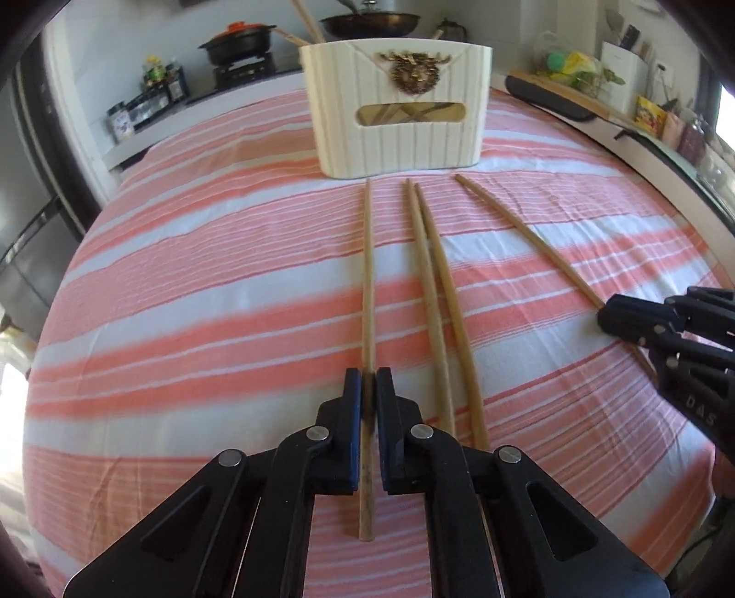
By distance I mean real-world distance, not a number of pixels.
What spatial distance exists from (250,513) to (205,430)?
2.94 inches

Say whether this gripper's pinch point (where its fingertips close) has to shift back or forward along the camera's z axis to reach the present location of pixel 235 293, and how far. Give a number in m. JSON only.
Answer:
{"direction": "forward", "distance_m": 0.033}

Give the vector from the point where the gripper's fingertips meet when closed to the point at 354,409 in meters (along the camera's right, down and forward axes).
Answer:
(-0.003, 0.000, -0.040)

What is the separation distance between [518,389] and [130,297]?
269mm

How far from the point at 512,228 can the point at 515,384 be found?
12.2 centimetres

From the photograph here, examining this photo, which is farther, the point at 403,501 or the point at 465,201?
the point at 465,201

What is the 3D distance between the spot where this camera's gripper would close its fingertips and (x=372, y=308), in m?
0.037

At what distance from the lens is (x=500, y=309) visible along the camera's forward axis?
0.470 ft

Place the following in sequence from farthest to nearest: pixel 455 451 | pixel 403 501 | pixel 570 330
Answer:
pixel 570 330 → pixel 403 501 → pixel 455 451

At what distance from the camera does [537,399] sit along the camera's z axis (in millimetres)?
112

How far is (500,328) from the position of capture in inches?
5.37

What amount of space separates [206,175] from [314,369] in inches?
11.13

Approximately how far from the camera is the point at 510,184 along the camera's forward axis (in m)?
0.223

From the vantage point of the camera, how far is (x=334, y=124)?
0.629 ft

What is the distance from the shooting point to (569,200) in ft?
0.688

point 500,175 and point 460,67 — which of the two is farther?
point 500,175

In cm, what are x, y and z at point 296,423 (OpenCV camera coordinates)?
(-3.0, 5.3, 11.6)

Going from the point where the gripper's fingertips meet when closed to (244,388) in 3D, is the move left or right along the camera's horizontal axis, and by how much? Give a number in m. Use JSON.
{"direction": "left", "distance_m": 0.059}

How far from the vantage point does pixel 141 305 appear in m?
0.164

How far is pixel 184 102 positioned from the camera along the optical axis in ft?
1.879

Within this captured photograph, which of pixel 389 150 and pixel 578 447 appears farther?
pixel 389 150

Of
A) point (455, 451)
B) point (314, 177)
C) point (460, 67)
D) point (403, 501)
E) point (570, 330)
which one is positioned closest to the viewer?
point (455, 451)

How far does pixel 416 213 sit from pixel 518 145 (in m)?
0.226

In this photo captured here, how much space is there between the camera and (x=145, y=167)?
0.365m

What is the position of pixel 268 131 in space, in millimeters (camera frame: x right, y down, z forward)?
(-141, -250, 341)

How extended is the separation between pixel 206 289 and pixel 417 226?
0.484ft

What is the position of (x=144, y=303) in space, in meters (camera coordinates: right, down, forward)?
(-0.164, 0.000, 0.165)
